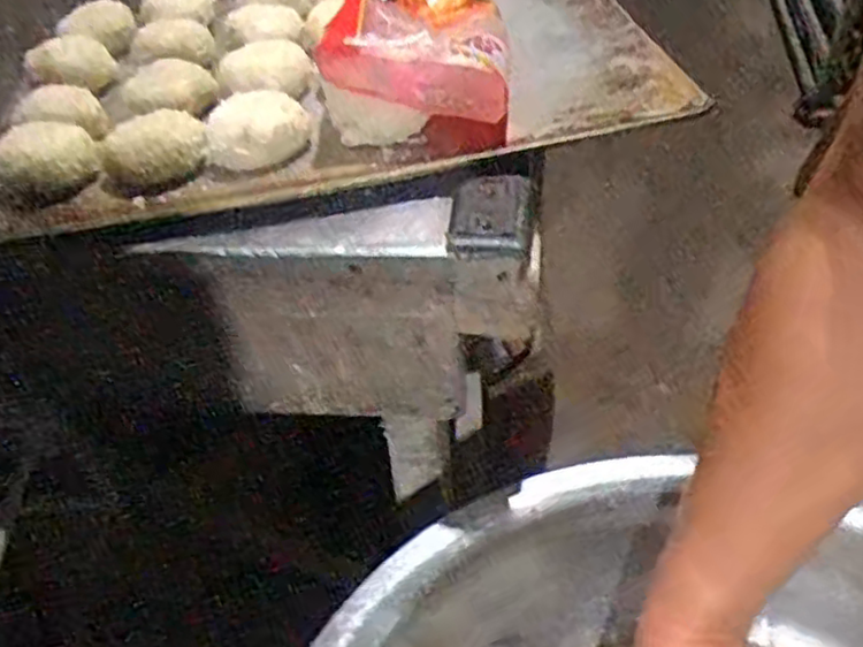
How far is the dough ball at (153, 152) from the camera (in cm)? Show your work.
Endpoints: (100, 151), (208, 151)
Physical size ≈ 6.4 cm
Size in the image = 208 - 100 = 108 px
Focal length ≈ 790 px
Depth = focal length * physical size / size in the image = 790 * 6.4 / 108 = 46.8 cm
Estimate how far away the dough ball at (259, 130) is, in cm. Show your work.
Endpoints: (205, 132), (312, 131)
Physical size ≈ 6.5 cm
Size in the image = sqrt((312 - 205)^2 + (132 - 131)^2) = 107 px
Depth = focal length * physical size / size in the image = 790 * 6.5 / 107 = 48.0 cm
